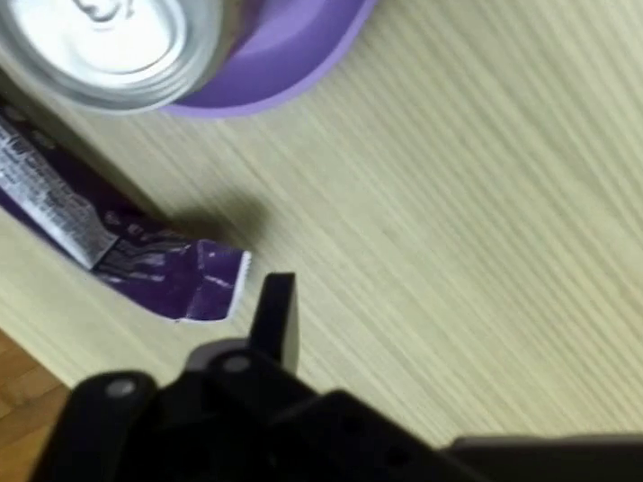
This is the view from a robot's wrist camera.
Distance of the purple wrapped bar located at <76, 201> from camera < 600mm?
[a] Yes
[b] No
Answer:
[a] Yes
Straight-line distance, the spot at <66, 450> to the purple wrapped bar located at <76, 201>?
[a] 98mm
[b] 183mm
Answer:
[b] 183mm
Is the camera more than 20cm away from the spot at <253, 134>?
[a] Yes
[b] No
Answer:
[a] Yes
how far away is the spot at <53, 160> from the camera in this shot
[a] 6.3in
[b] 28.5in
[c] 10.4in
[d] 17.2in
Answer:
[c] 10.4in
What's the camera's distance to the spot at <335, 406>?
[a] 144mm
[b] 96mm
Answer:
[b] 96mm
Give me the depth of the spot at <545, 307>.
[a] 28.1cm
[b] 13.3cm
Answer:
[a] 28.1cm
